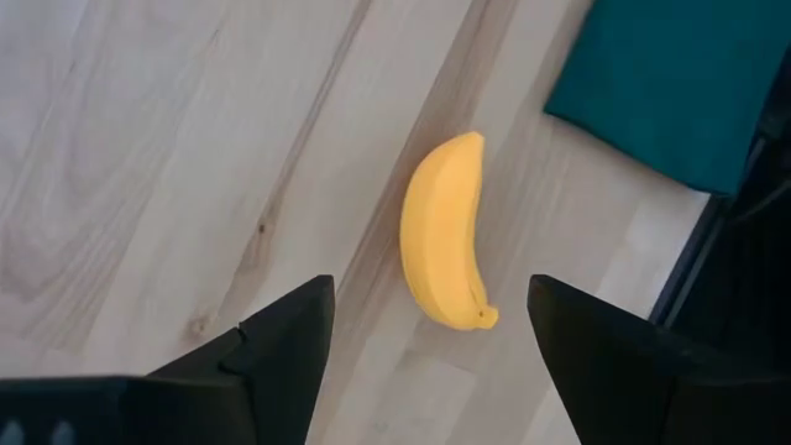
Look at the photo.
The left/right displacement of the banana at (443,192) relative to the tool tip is 0.9 centimeters right.
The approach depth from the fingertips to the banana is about 7.7 centimeters.
